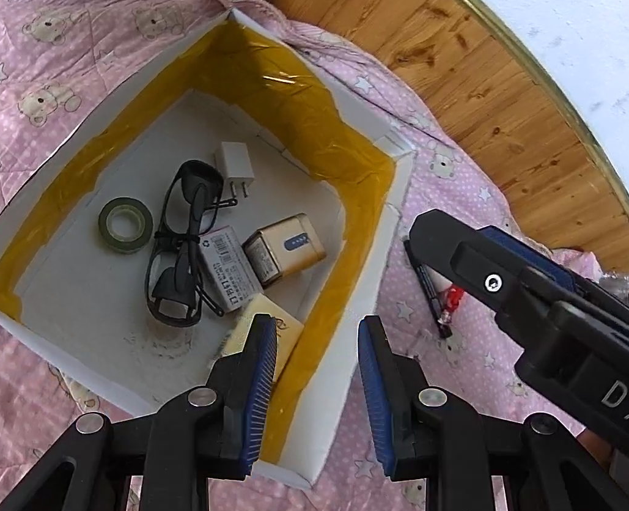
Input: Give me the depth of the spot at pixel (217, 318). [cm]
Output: roughly 30.8 cm
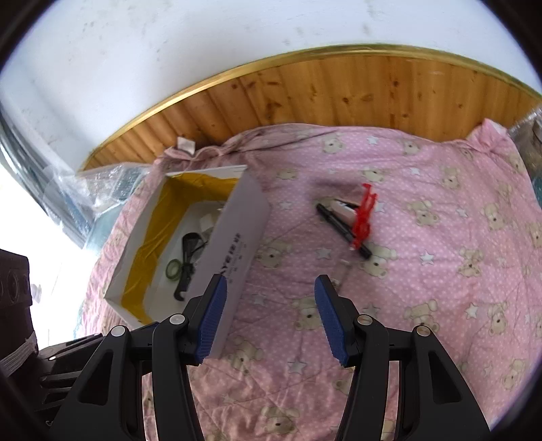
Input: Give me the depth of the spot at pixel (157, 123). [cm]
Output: roughly 52.3 cm
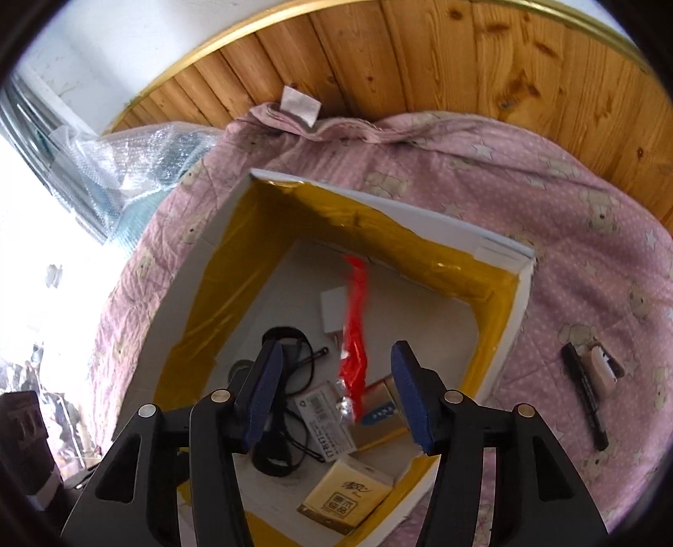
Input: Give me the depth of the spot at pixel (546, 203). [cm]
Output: roughly 19.9 cm
